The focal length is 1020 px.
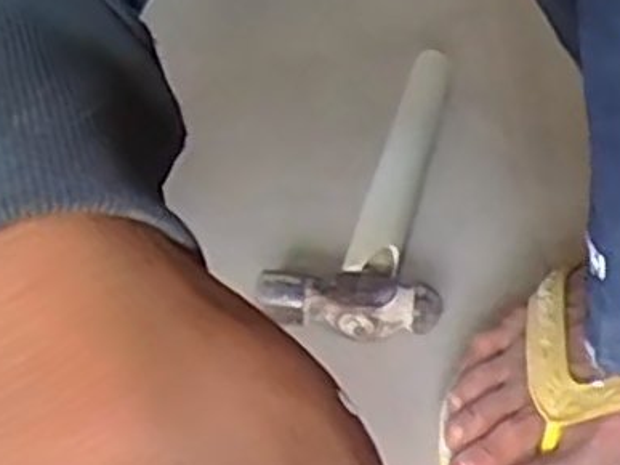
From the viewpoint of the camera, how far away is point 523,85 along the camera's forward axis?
0.685m

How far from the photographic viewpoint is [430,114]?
0.651 metres

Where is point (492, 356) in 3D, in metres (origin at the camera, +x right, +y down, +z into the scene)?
(0.081, 0.055, 0.451)

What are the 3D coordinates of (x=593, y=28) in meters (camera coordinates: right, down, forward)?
(0.065, -0.047, 0.230)

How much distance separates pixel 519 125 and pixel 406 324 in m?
0.210

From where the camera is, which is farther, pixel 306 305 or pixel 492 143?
pixel 492 143

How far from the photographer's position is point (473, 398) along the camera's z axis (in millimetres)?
436

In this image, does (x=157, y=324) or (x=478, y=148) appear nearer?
(x=157, y=324)

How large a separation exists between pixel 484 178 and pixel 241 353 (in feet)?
1.616

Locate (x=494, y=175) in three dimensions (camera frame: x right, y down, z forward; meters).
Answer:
(0.111, -0.034, 0.613)

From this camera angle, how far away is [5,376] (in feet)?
0.417

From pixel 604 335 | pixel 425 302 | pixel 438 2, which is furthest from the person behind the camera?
pixel 438 2

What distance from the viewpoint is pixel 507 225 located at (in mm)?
574

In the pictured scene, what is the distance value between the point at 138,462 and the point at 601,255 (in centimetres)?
21.7

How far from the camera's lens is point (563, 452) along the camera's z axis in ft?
1.329

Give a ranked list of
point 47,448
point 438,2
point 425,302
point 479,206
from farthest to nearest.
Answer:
1. point 438,2
2. point 479,206
3. point 425,302
4. point 47,448

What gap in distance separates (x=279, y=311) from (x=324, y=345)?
0.091 ft

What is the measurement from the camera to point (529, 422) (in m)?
0.418

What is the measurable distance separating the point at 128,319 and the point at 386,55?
0.767m

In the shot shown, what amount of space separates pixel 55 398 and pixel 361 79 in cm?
73.9

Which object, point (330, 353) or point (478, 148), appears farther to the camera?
point (478, 148)

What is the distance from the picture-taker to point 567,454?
40.3 cm

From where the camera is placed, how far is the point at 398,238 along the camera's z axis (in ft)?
1.778
